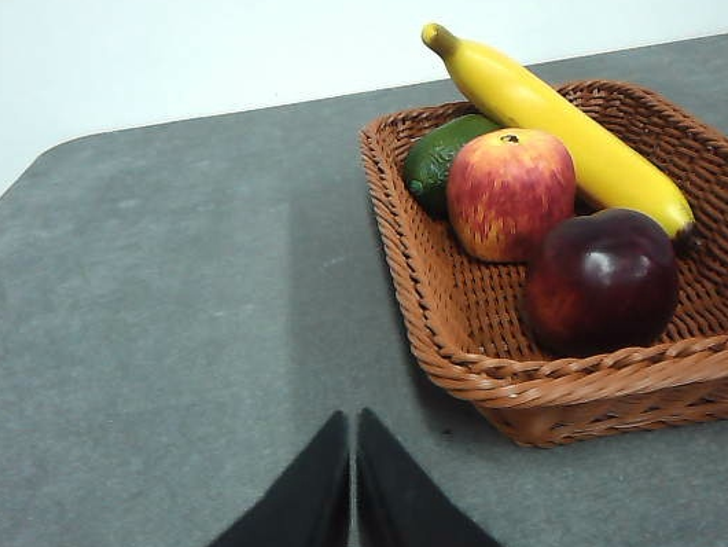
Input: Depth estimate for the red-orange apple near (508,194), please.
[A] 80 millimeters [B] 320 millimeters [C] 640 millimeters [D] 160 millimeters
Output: B
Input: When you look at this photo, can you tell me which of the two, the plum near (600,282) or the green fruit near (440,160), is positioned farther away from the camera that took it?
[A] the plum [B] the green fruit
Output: B
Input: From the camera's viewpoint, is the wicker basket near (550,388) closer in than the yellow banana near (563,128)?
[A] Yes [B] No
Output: A
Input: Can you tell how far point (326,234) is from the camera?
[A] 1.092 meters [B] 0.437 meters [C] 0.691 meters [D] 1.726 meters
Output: B
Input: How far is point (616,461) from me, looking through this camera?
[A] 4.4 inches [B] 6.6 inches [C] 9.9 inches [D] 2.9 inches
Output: C
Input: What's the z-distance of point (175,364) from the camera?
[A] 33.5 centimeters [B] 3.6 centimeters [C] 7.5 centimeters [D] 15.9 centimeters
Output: A
